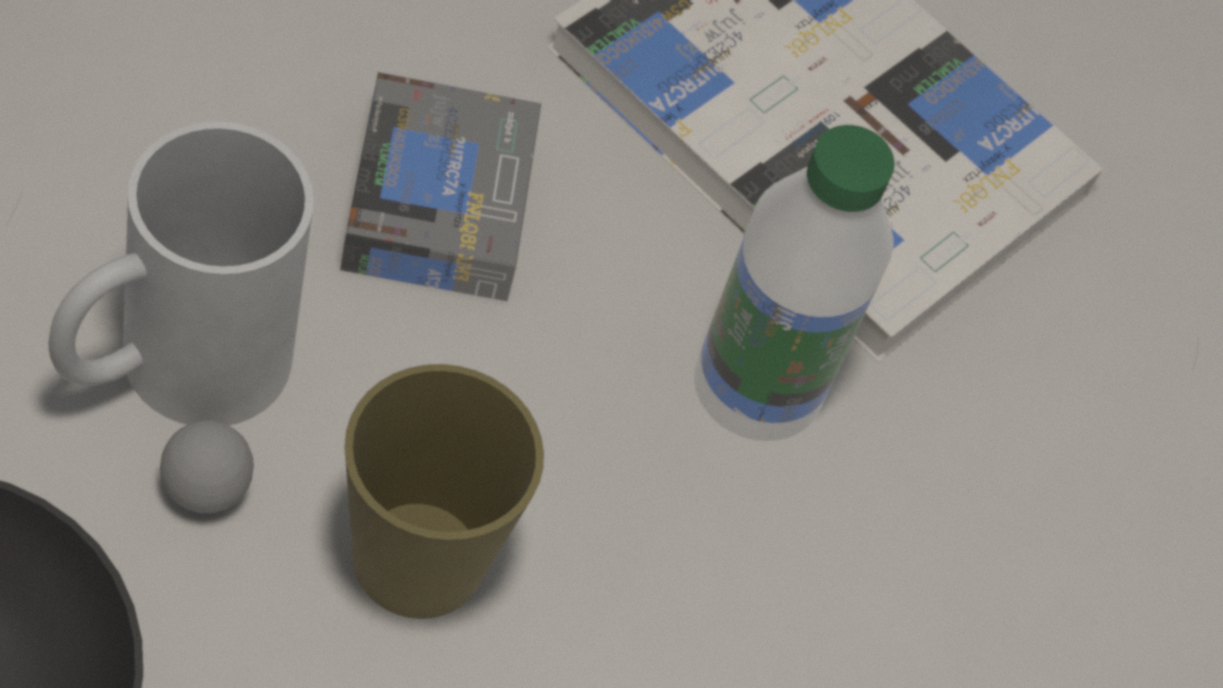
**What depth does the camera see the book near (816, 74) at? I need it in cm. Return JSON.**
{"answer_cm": 116.4}

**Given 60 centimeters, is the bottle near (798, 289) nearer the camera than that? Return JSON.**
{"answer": false}

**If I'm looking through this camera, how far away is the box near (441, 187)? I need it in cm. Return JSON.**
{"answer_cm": 109.1}

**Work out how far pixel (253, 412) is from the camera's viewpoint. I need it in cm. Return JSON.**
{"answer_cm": 104.9}

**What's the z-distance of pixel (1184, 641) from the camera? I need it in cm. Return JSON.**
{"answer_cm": 107.1}

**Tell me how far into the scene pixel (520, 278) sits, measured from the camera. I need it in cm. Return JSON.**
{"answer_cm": 110.8}

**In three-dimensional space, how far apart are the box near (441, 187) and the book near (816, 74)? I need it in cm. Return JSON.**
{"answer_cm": 18.3}

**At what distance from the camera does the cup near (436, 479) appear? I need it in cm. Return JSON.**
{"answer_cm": 102.7}

